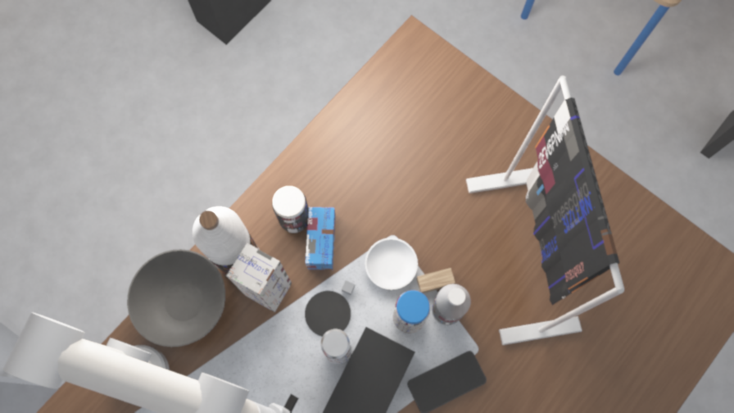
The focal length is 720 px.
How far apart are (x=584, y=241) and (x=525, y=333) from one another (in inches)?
16.13

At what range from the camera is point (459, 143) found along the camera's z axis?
1541 millimetres

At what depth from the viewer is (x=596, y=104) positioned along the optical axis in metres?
2.456

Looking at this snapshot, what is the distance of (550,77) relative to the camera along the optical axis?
2485mm

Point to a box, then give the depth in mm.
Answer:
(260, 277), 1245 mm

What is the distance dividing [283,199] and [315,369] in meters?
0.340

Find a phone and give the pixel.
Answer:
(446, 382)

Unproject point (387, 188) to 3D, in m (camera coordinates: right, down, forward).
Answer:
(0.042, -0.037, 1.512)

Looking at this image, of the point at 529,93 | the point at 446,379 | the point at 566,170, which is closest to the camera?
the point at 566,170

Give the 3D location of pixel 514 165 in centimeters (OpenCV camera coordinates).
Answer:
(29.1, -8.0, 141.1)

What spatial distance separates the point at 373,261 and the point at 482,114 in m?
0.406

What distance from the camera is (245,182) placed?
237.6 cm

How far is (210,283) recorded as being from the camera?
1438 mm

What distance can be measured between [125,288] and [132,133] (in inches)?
20.87

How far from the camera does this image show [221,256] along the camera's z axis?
1.244 m

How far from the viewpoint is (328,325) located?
56.05 inches

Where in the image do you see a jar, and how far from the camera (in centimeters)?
(411, 311), 129.4 centimeters

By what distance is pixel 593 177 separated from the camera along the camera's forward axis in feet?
3.307

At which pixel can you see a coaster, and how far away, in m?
[327,312], 1.431 m

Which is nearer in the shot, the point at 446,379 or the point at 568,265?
the point at 568,265

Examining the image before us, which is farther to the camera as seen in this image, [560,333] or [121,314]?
[121,314]
